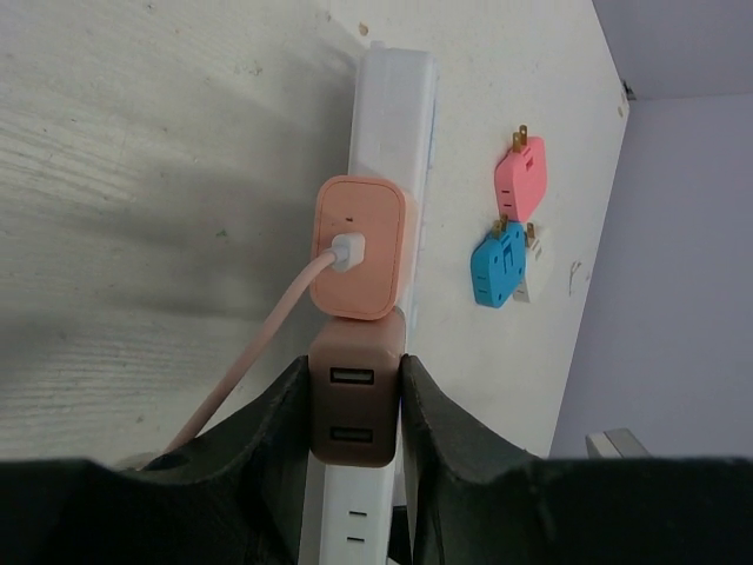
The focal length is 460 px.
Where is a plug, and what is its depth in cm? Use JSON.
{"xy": [521, 171], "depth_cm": 36.3}
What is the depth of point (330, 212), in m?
0.14
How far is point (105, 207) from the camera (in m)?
0.15
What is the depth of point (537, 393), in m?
0.55
